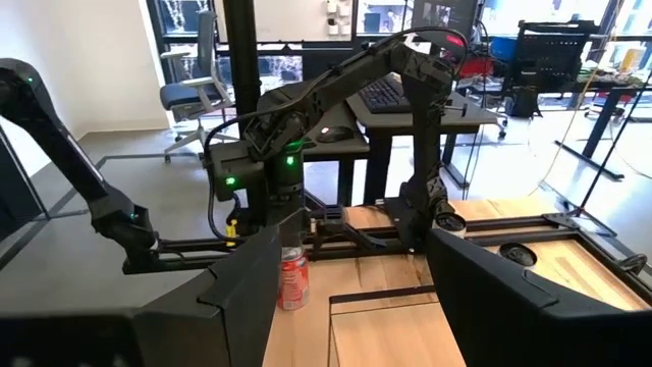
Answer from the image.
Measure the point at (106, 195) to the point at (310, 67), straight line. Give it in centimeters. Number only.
276
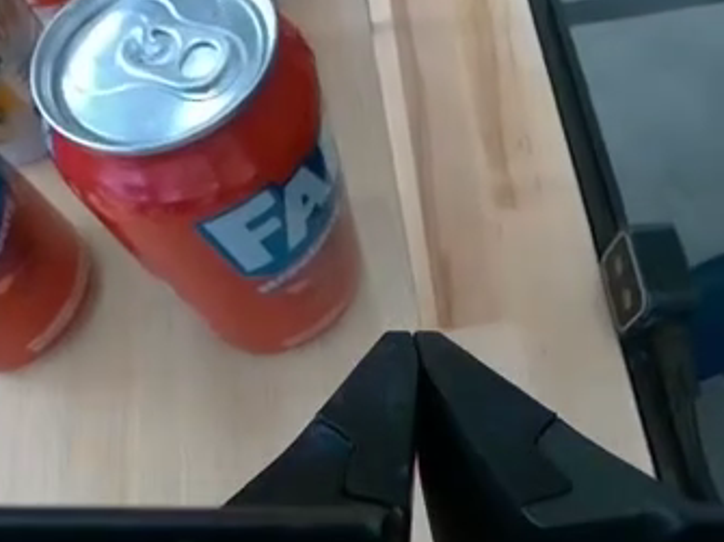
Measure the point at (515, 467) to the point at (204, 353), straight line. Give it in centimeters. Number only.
20
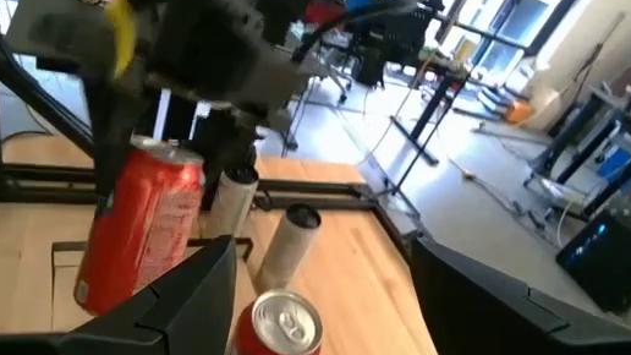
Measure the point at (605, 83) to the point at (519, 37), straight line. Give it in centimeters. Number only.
149
